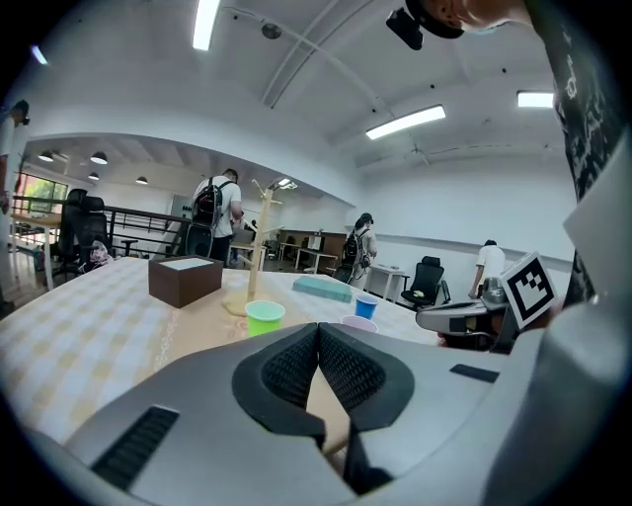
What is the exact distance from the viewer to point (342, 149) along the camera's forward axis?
309.1cm

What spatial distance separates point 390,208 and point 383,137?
149.7 centimetres

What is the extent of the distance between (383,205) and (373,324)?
356.5 cm

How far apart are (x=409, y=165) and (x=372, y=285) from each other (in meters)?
2.863

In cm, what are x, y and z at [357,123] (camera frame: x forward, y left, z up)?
(231.7, -84.8, 250.1)

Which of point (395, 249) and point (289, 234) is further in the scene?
point (289, 234)

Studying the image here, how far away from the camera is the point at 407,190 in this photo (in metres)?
2.829

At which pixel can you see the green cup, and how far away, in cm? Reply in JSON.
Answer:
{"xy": [264, 317], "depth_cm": 24.6}

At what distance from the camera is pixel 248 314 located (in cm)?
23.5

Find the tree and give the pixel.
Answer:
(256, 247)

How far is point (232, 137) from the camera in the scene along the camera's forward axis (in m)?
1.926

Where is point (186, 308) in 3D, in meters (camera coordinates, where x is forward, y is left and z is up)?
(0.292, 0.318, -0.142)

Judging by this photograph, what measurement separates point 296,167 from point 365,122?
1620mm

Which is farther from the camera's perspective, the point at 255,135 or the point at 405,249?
the point at 405,249

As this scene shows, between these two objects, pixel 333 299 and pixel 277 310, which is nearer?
pixel 277 310

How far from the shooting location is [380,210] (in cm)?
329.4

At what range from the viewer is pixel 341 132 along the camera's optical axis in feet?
8.863

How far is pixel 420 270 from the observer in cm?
243.1

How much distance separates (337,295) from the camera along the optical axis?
58.5 cm
